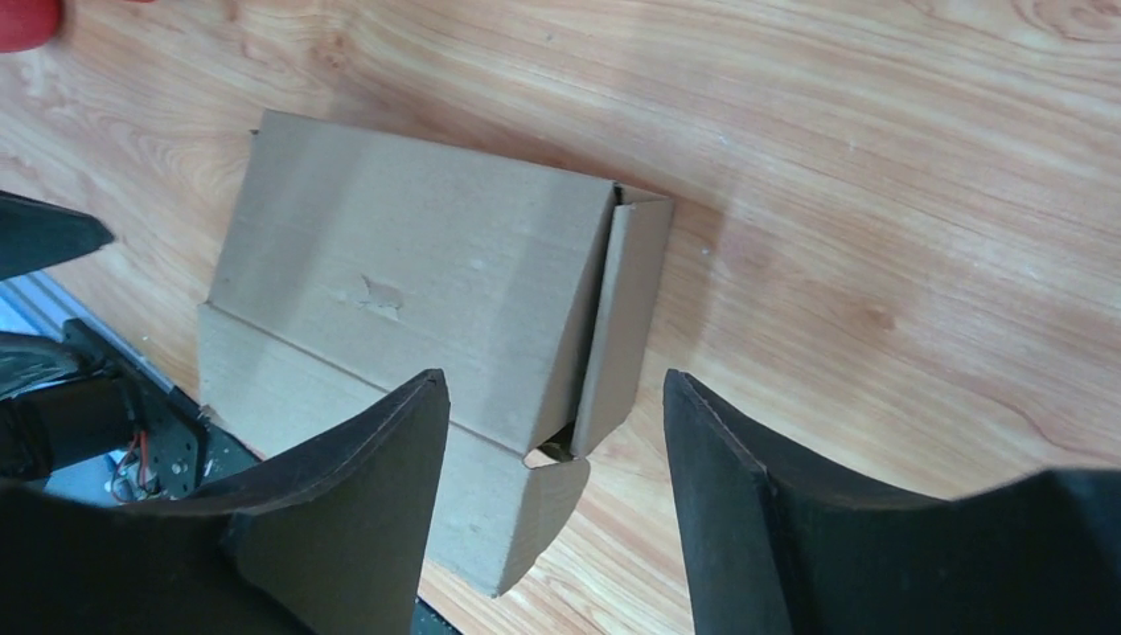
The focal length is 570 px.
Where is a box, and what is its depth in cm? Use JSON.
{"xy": [422, 254], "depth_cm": 20.0}
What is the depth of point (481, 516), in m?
0.184
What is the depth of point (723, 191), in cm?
20.7
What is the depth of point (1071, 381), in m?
0.168
